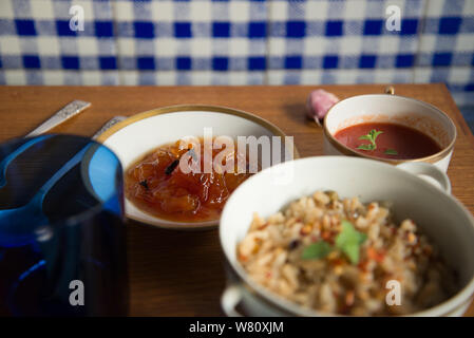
**Question:** Depth to the red tomato soup at pixel (387, 141), please. Tell me briefly.
**Answer:** Depth: 54.5 cm.

**Question:** Would you say the white bowl at pixel (173, 130) or the surface at (250, 206) is farther from the camera? Answer in a sentence.
**Answer:** The white bowl at pixel (173, 130) lies farther out.

**Question:** The green herb garnish at pixel (349, 241) — depth? Tell me briefly.
**Answer:** About 40.9 cm from the camera.

**Question:** depth of the surface at (269, 243)
Answer in a sentence.
**Answer:** It's about 42.7 cm away.

